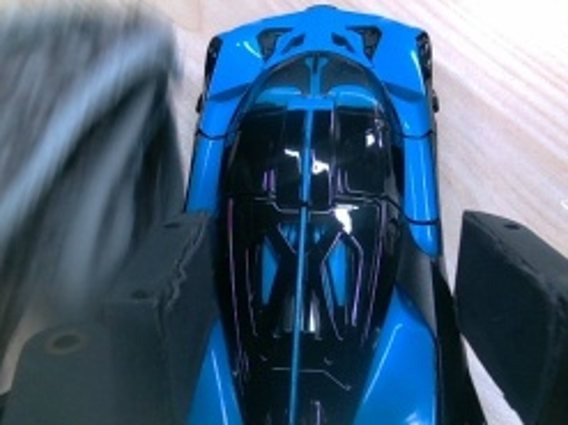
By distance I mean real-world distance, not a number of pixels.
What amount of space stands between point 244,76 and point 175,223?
59 millimetres

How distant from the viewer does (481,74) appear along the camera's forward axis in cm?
16.8

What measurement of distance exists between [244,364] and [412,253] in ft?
0.12

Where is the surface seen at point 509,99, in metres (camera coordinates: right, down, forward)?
(0.073, -0.037, 0.162)

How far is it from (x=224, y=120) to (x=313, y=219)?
4.3 centimetres

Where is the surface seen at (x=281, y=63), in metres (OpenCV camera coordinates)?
(-0.001, -0.040, 0.133)

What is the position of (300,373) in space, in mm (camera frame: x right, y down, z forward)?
(3, 26, 81)

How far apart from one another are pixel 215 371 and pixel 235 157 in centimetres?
4.2

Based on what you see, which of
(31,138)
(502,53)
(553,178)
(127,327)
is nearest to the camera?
(127,327)

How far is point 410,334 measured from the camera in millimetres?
83

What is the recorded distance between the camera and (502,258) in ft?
0.25

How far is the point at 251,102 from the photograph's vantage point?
11.6cm

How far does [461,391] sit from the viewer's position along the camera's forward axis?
3.07 inches

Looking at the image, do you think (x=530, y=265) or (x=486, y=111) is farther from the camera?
(x=486, y=111)

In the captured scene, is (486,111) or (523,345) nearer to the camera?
(523,345)

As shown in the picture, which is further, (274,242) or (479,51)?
(479,51)

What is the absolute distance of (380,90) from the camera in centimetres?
11.9

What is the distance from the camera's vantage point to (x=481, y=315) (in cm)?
8.4

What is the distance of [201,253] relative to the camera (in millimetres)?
82

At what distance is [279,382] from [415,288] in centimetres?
2.9

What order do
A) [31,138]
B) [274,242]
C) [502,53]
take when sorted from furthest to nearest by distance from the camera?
[502,53] > [31,138] > [274,242]

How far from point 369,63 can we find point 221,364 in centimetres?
8.6

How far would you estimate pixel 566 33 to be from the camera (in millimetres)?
175
